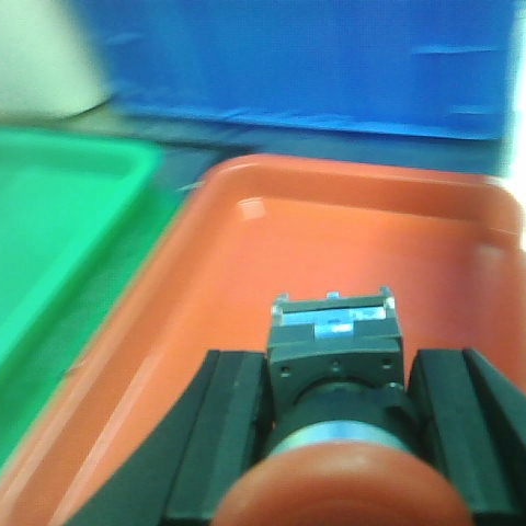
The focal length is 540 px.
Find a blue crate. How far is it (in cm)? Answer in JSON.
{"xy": [384, 66], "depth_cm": 46.3}
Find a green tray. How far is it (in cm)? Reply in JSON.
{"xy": [80, 214], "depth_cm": 47.5}
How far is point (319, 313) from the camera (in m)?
0.127
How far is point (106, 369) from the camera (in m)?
0.332
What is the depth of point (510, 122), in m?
0.475
